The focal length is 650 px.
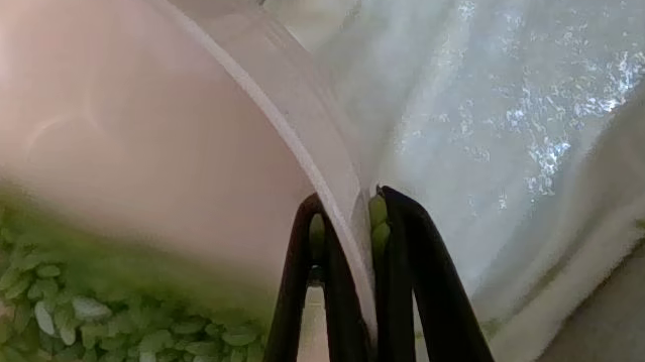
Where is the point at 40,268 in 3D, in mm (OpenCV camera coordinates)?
(-83, 26, 187)

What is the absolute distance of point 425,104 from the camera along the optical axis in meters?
0.35

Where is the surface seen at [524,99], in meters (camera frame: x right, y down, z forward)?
(0.101, -0.040, 0.334)

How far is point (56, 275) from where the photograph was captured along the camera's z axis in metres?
0.19

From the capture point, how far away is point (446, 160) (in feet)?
1.17

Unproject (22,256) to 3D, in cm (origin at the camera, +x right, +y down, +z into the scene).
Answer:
(-8.9, 2.2, 18.7)

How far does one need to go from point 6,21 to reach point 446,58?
0.742 feet

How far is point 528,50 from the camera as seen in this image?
32.6cm

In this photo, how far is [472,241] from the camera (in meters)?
0.37

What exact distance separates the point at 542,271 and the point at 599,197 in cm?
5.2

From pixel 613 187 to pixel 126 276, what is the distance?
0.25 m

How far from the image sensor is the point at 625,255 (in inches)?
13.26

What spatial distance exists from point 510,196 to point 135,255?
22.5 cm

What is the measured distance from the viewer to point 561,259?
0.35 meters

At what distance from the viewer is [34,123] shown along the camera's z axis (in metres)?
0.18

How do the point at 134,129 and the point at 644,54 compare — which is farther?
the point at 644,54

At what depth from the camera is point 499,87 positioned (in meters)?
0.34

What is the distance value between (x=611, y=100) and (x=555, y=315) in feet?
0.40

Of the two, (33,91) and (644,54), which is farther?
(644,54)

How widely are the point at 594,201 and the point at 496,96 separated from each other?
0.07 m

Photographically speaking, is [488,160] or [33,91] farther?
[488,160]
